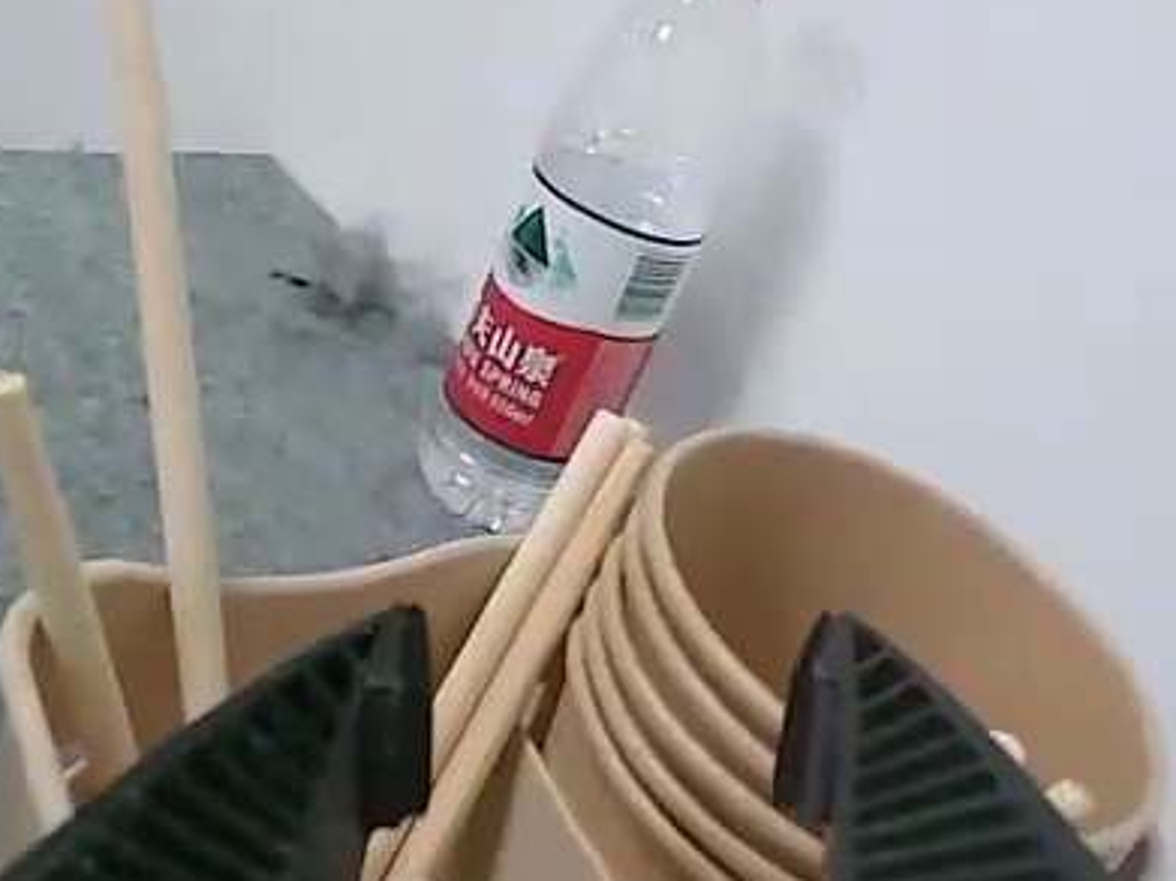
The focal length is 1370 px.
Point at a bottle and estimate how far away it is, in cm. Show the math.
Location: (600, 248)
Edges: (531, 172), (699, 245)
Span in pixels = sqrt((699 - 531)**2 + (245 - 172)**2) = 183 px
Physical span ~ 5.6 cm
Distance = focal length * physical span / span in pixels = 1370 * 5.6 / 183 = 41.9 cm
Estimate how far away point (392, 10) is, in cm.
56.5
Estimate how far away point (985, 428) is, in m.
0.412
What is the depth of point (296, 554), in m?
0.413
